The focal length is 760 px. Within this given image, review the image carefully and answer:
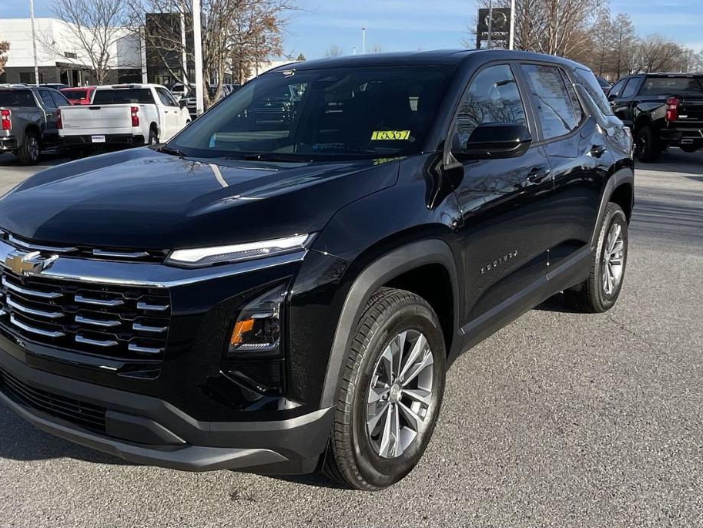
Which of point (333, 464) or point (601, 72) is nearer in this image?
point (333, 464)

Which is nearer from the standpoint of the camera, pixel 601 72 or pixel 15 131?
pixel 15 131

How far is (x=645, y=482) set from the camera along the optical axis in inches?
132

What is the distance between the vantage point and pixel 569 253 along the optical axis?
4.85 meters

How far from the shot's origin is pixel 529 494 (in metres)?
3.23

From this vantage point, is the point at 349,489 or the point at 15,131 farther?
the point at 15,131

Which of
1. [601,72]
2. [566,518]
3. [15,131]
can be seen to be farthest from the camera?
[601,72]

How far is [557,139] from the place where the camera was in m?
4.67

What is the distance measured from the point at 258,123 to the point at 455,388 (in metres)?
1.83

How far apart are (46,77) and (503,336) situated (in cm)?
6826

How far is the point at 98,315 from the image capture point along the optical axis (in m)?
2.62

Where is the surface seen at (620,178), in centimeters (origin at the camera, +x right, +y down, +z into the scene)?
(193, -62, 569)

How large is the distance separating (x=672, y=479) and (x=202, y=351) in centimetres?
214

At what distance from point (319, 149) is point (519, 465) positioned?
1.69m

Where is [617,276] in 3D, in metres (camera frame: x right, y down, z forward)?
(1.96, 0.09, 5.87)

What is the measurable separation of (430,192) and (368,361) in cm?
83

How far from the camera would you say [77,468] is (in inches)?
129

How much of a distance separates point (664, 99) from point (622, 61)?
61336 mm

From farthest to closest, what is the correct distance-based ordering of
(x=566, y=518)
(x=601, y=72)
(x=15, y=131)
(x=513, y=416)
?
1. (x=601, y=72)
2. (x=15, y=131)
3. (x=513, y=416)
4. (x=566, y=518)

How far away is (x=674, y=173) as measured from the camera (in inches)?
605

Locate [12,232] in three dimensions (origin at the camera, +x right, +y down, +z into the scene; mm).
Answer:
(-1335, -124, 2891)

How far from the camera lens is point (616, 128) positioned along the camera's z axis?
5.85 m

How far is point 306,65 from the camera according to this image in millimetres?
4538
